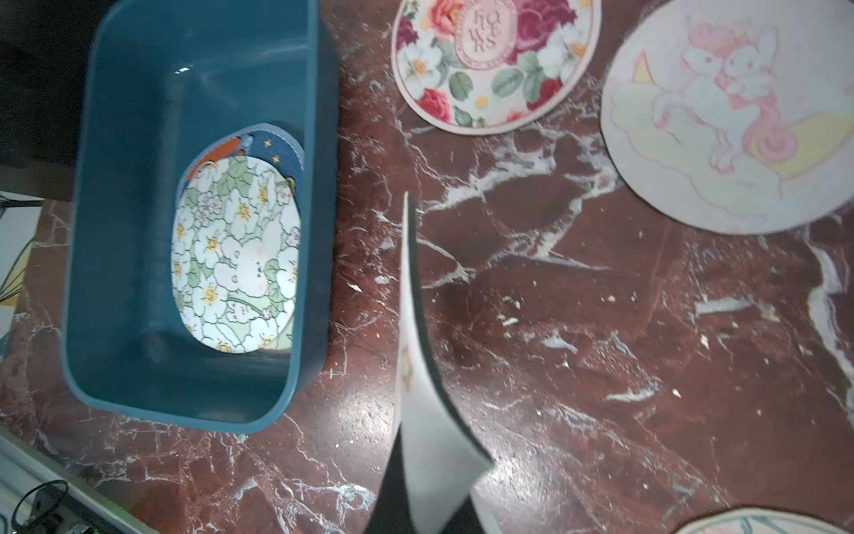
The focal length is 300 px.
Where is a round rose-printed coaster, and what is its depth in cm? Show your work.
Position in the image: (487, 60)
Opposite edges: (392, 67), (586, 67)
Apparent size = 586 - 392 = 194 px
Physical size ~ 16.9 cm
Depth = focal length * physical size / apparent size = 300 * 16.9 / 194 = 26.1 cm
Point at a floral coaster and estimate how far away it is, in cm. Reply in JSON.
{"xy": [235, 230], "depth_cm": 29.0}
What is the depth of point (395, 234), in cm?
27.9
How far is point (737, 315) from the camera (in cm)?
21.3
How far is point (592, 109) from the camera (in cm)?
24.6
